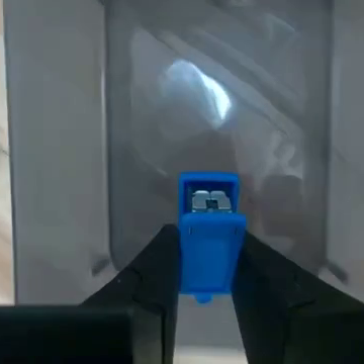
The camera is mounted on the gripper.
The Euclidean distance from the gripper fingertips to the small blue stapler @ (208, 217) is 26 mm.
